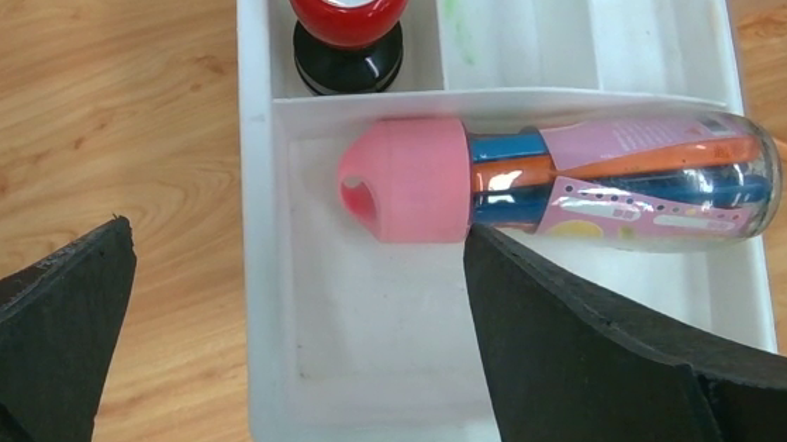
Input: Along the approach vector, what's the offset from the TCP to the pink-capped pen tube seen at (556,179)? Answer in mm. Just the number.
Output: 34
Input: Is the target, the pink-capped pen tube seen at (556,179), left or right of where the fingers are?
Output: right
